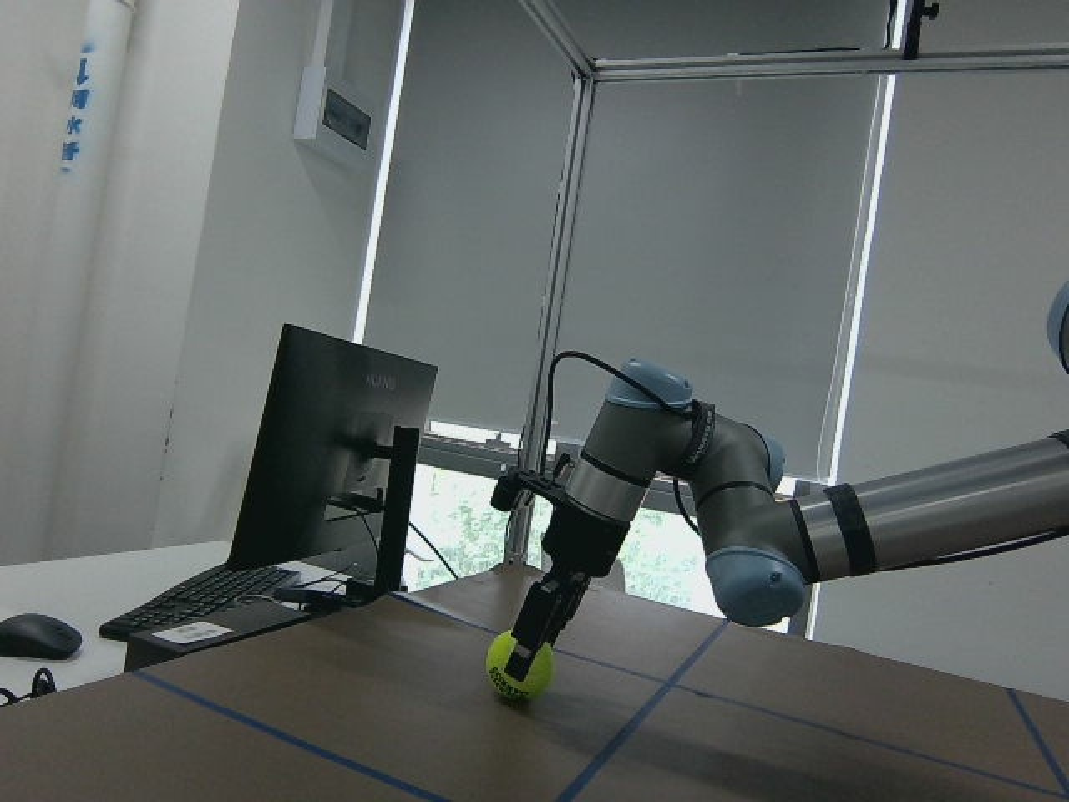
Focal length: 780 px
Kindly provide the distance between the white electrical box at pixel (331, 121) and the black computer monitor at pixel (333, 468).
My estimate is 1697 millimeters.
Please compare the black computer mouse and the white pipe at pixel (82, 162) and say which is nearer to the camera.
Closer: the black computer mouse
